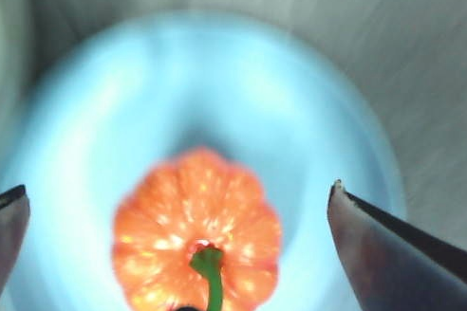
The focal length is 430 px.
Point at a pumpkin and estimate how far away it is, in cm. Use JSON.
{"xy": [198, 234], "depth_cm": 17.4}
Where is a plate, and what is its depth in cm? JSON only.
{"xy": [315, 135], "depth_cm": 22.9}
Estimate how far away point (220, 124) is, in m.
0.235
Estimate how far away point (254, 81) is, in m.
0.231
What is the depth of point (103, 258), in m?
0.227
